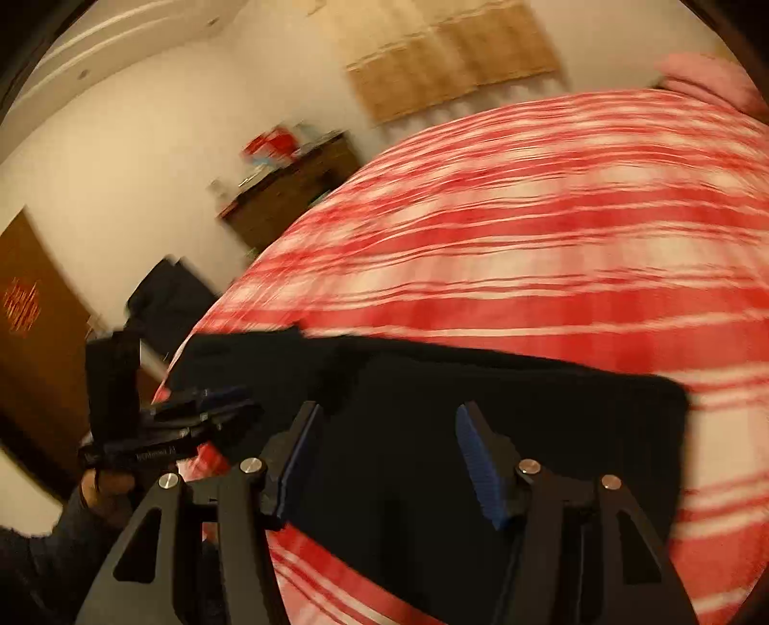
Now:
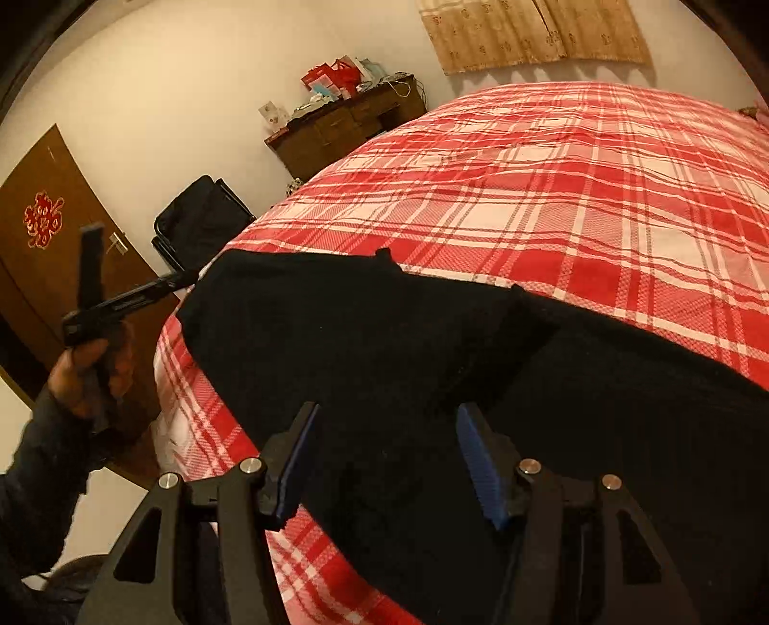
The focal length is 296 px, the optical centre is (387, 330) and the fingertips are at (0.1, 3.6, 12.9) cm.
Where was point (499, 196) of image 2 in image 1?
[383, 260]
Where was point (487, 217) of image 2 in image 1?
[372, 280]
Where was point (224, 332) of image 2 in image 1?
[198, 400]
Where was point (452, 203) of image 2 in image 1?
[350, 273]
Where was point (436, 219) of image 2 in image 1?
[339, 289]
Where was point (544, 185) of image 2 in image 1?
[414, 243]
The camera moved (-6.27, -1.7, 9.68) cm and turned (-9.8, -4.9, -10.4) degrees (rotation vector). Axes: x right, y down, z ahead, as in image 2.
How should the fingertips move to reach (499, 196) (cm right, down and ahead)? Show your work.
In image 1: (383, 260)
Lens distortion: too large to triangulate
Depth ≈ 24.4 cm
Right of the camera ≈ 10.5 cm
Down from the camera ≈ -12.7 cm
Offset = (right, down, depth) - fingertips = (10.5, -12.7, 24.4) - (0.1, 3.6, 12.9) = (10.4, -16.3, 11.5) cm
If I closed now, would that point be between the fingertips? no
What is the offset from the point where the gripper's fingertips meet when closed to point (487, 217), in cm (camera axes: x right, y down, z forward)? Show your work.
In image 1: (372, 280)
Lens distortion: too large to triangulate
Depth ≈ 23.1 cm
Right of the camera ≈ 8.6 cm
Down from the camera ≈ -9.8 cm
Offset = (right, down, depth) - fingertips = (8.6, -9.8, 23.1) - (0.1, 3.6, 12.9) = (8.5, -13.4, 10.2) cm
If I closed now, would that point be between the fingertips? no
